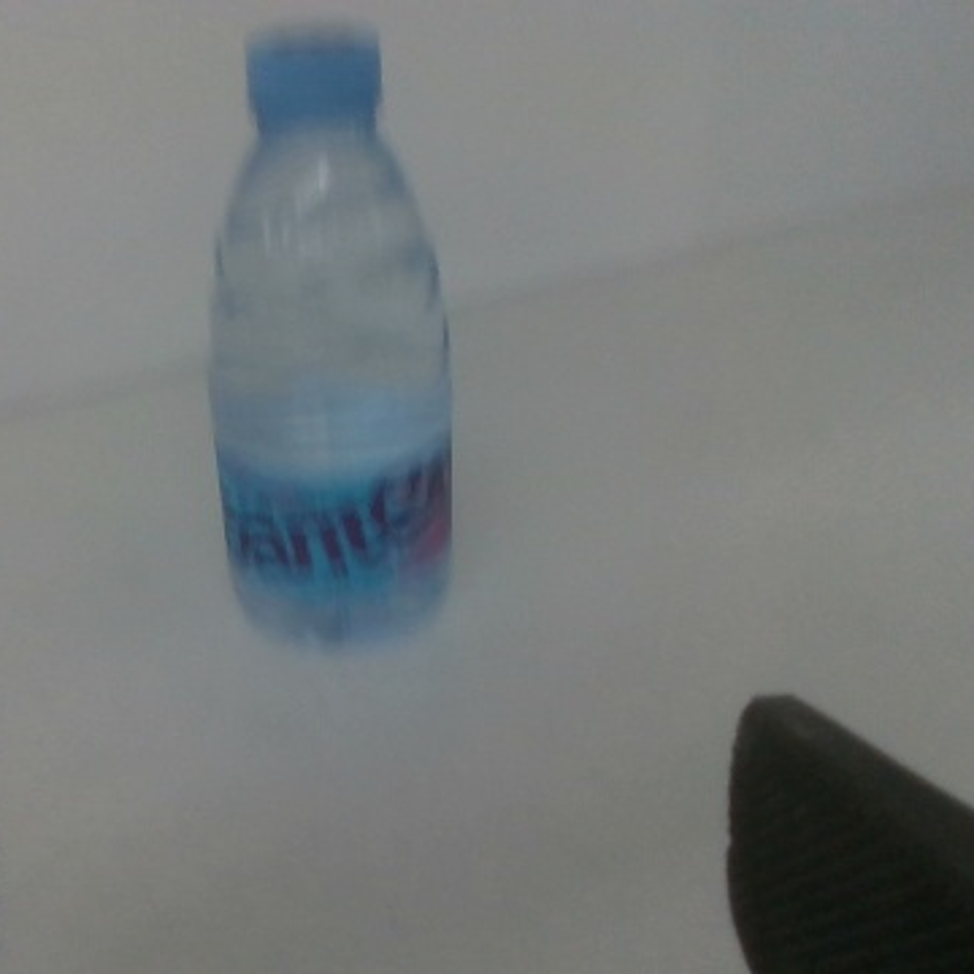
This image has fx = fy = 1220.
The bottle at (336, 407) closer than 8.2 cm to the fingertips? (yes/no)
no
